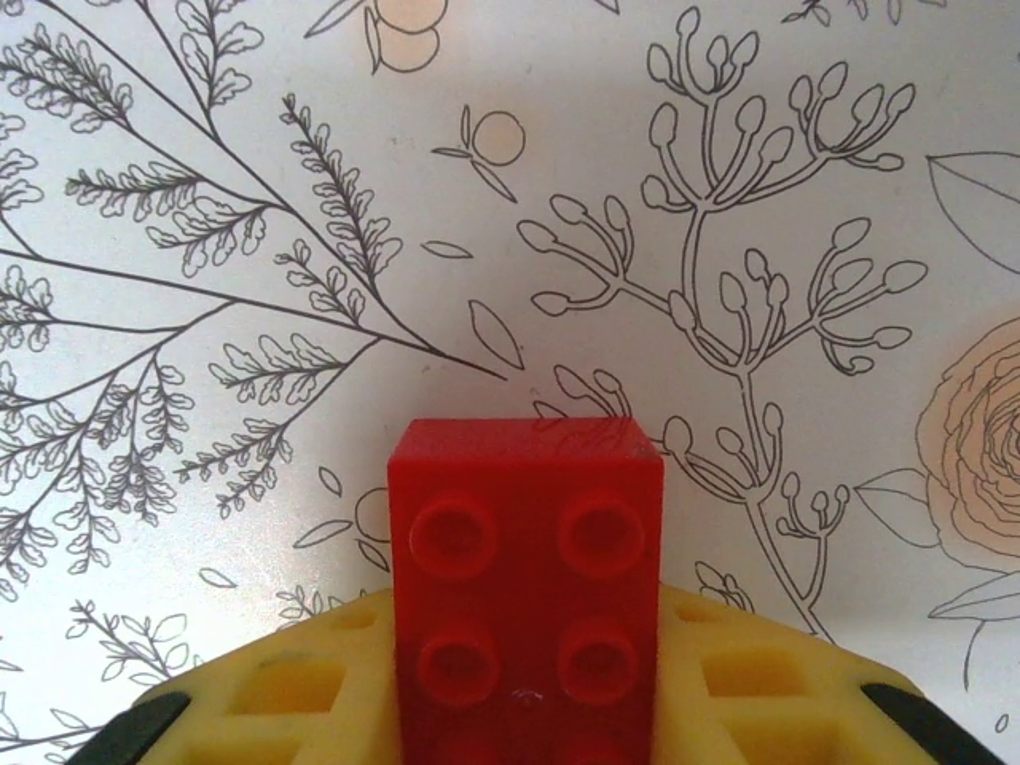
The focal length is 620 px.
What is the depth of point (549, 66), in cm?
7.9
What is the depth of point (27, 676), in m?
0.10
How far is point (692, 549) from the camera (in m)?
0.09
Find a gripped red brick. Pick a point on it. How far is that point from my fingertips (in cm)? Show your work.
Where the fingertips would meet: pixel (522, 619), depth ≈ 9.3 cm
Gripped red brick: pixel (528, 558), depth ≈ 7.0 cm
Ahead = object depth - fingertip depth = 7.0 - 9.3 = -2.3 cm
Right of the fingertips ≈ 0.0 cm
Down from the fingertips ≈ -1.6 cm
Distance = sqrt(ahead^2 + right^2 + down^2) = sqrt((-2.3)^2 + 0.0^2 + (-1.6)^2) = 2.8 cm
